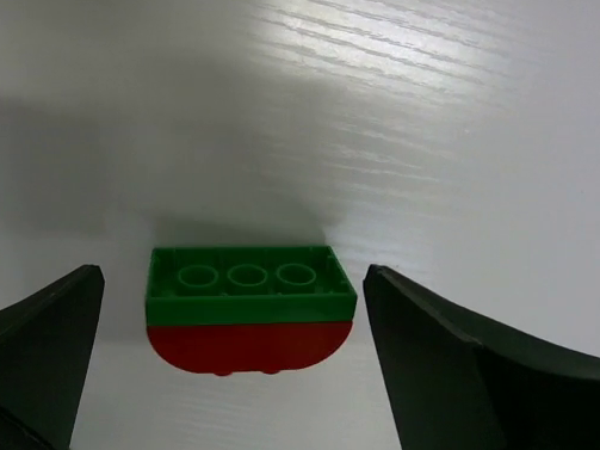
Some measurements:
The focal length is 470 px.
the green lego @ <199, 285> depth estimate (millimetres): 145
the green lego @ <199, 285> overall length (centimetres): 6
